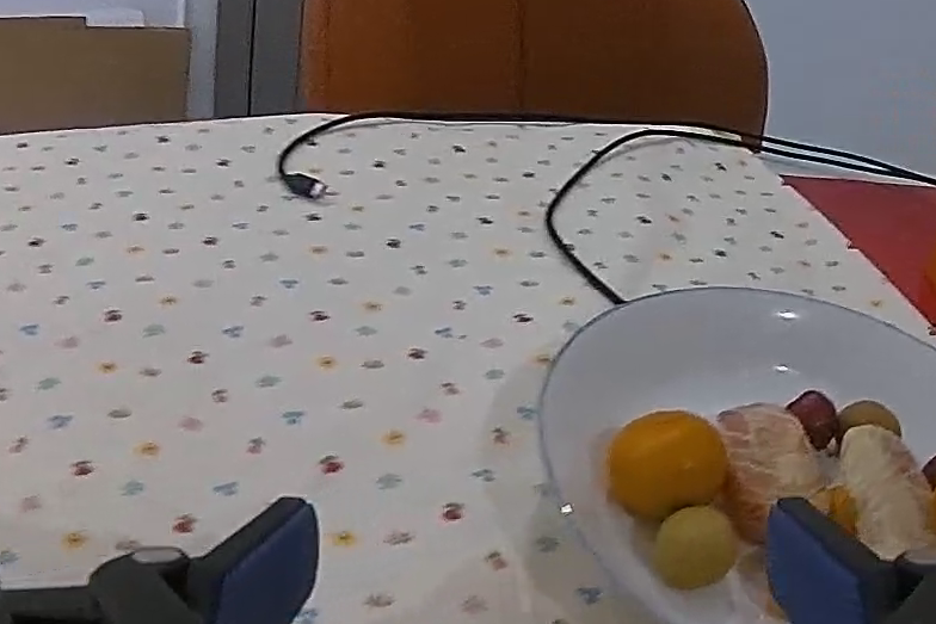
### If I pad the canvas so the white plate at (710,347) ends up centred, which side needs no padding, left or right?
Left.

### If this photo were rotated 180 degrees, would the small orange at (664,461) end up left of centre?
Yes.

